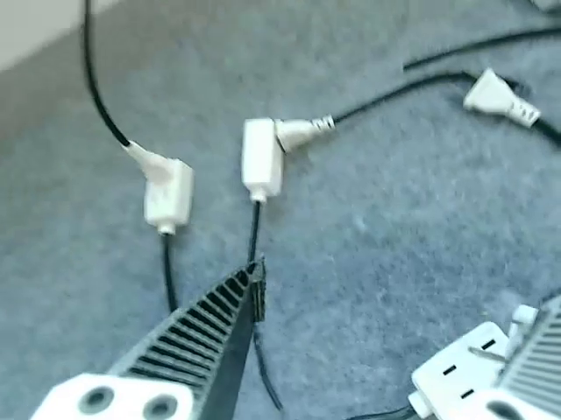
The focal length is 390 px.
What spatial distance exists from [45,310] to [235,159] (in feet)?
0.641

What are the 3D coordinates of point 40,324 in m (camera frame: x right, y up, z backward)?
(-0.188, -0.089, -0.315)

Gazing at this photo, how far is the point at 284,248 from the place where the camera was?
26.0 cm

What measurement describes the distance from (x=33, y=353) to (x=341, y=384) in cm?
24.2

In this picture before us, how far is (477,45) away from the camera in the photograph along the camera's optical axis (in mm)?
257

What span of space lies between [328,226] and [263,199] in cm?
4.6

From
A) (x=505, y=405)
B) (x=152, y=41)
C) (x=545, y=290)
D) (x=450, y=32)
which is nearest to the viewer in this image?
(x=505, y=405)

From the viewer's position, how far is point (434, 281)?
8.71 inches

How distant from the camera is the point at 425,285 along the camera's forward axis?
22.2 cm

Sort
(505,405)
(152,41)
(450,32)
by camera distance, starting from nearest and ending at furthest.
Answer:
1. (505,405)
2. (450,32)
3. (152,41)

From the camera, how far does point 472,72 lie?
0.827 ft

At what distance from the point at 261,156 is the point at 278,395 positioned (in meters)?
0.146

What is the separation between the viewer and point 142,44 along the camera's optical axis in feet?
1.264

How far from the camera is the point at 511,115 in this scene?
230 mm

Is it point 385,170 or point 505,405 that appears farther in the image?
point 385,170

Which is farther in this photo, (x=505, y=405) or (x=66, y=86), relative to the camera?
(x=66, y=86)

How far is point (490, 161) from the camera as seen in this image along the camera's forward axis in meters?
0.230

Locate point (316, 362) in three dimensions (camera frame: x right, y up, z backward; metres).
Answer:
(0.022, -0.087, -0.230)

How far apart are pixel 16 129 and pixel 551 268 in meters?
0.477

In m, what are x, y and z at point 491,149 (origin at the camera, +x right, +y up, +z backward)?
(0.124, 0.037, -0.232)

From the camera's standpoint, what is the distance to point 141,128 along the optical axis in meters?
0.346

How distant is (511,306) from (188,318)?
17.6cm

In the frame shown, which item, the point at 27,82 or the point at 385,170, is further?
the point at 27,82
